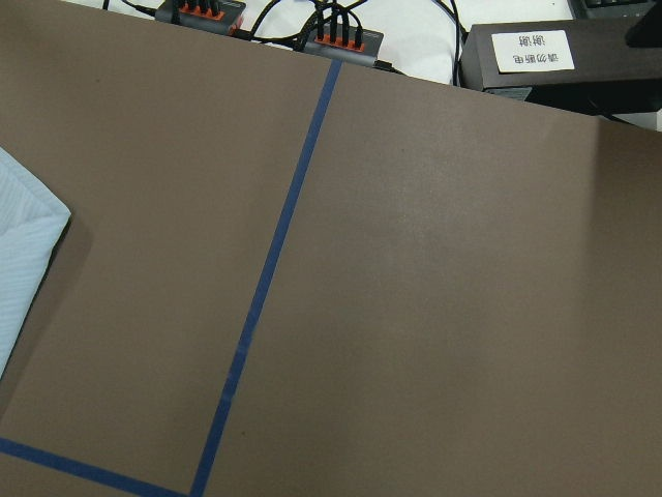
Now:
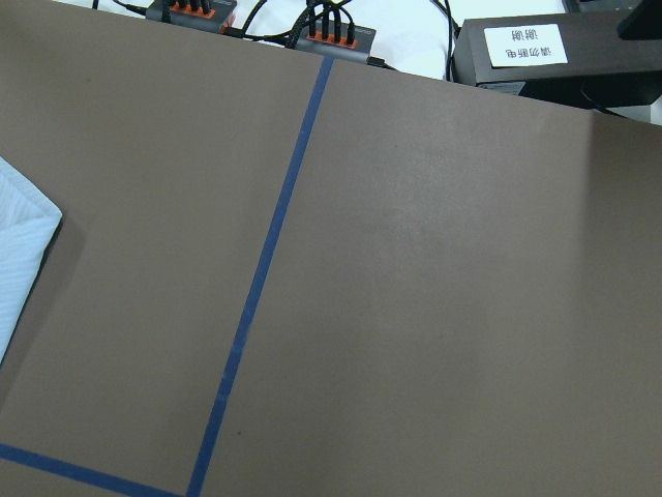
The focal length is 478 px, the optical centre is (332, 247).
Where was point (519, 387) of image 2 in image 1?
[522, 392]
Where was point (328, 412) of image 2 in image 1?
[332, 414]
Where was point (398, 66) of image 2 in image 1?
[406, 70]
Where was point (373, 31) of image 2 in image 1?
[381, 35]
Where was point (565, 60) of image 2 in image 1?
[572, 66]
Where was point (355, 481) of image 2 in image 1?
[358, 483]
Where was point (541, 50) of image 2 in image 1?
[548, 56]
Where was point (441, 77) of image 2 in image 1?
[448, 81]
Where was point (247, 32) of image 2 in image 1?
[256, 34]
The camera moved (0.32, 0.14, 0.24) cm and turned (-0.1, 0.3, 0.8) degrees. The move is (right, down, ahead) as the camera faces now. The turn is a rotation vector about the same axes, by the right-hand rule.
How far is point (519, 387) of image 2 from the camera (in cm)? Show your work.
Same point in image 1: (522, 392)
Lens distortion: small
With the camera's turn undone = (522, 392) rotated by (0.1, -0.3, -0.8) degrees = (521, 388)
Disparity in x = 521 - 519 = 2 px, too small to triangulate
Estimated depth ~ 37.4 cm
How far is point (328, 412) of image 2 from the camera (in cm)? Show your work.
Same point in image 1: (332, 414)
Lens distortion: small
With the camera's turn undone = (332, 414) rotated by (0.1, -0.3, -0.8) degrees = (332, 413)
Disparity in x = 332 - 328 = 4 px, too small to triangulate
Estimated depth ~ 36.9 cm
